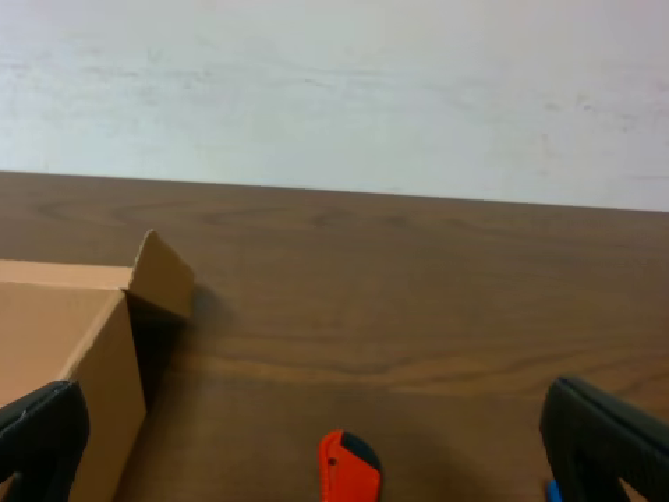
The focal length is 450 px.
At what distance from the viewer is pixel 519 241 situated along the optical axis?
539 mm

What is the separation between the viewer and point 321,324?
1.248 feet

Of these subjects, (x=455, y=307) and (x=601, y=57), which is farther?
(x=601, y=57)

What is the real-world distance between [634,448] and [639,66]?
2.023 feet

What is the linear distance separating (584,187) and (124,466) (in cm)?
62.1

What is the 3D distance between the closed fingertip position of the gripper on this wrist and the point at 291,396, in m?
0.227

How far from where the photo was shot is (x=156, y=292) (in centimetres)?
29.3

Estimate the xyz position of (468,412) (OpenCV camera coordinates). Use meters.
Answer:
(0.091, 0.110, 0.315)

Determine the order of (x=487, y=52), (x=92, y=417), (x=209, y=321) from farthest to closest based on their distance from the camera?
(x=487, y=52) → (x=209, y=321) → (x=92, y=417)

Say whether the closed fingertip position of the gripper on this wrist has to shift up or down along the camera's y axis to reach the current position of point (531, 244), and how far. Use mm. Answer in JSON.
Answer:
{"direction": "up", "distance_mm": 42}

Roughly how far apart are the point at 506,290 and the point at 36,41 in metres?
0.594

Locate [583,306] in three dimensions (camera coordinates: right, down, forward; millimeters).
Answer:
(231, 51, 437)

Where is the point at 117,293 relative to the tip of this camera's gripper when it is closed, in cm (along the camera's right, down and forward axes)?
(-11.1, -1.1, 14.3)

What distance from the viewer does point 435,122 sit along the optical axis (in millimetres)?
571

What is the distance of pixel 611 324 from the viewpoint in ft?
1.369

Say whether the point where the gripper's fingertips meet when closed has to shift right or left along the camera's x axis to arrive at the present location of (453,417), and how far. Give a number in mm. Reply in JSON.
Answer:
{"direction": "right", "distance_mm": 87}

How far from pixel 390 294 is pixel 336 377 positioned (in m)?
0.119

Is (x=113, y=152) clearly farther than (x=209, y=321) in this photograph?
Yes

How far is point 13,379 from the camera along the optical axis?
266 millimetres

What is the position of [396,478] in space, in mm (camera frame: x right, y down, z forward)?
(36, 133, 267)

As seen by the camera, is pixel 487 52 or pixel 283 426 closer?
pixel 283 426

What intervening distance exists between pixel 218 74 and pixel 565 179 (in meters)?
0.465

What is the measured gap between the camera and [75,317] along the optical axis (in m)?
0.239

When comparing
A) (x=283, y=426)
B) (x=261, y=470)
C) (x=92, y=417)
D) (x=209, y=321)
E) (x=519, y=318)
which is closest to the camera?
(x=92, y=417)

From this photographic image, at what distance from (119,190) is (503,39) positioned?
50.2 centimetres

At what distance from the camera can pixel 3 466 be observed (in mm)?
67

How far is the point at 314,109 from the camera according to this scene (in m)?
0.556
